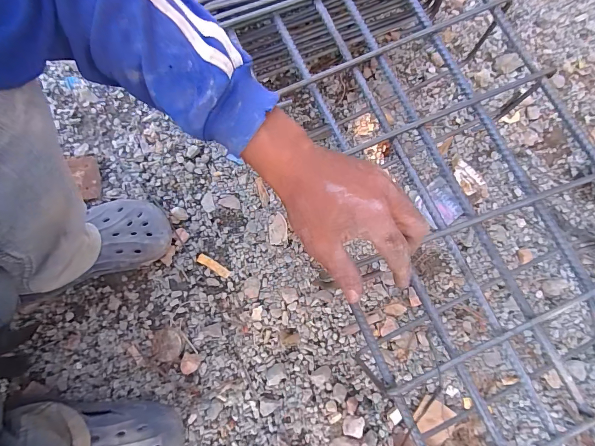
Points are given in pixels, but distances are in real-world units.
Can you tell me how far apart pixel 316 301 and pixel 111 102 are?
0.495 m

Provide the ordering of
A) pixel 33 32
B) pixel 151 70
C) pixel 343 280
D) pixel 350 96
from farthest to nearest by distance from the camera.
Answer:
pixel 350 96 → pixel 343 280 → pixel 151 70 → pixel 33 32

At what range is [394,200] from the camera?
263mm

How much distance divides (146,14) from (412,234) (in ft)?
0.801

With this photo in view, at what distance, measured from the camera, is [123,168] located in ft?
1.907

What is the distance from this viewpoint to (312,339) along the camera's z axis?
0.536 meters

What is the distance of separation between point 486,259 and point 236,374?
1.415 ft

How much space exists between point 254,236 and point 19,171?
0.359 metres

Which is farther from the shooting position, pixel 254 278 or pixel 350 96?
pixel 350 96

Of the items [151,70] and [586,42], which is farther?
[586,42]

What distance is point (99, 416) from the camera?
452 mm

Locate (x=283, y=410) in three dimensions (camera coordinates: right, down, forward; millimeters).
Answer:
(-20, 275, 508)

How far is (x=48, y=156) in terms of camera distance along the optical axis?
24.7cm

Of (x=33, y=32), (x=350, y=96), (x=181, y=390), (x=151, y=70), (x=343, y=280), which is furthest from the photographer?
(x=350, y=96)

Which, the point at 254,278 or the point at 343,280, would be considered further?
the point at 254,278

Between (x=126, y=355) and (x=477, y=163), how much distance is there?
0.651 m

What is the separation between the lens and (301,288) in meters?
0.546

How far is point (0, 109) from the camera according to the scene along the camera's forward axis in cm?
20.0

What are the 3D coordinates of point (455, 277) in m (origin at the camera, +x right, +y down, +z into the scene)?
(0.256, 0.088, 0.560)

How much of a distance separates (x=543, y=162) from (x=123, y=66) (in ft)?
2.130

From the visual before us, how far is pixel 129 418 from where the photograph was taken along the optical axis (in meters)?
0.453

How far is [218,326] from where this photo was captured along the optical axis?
0.533m

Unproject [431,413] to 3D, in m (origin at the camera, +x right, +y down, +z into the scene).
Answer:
(0.196, 0.280, 0.506)
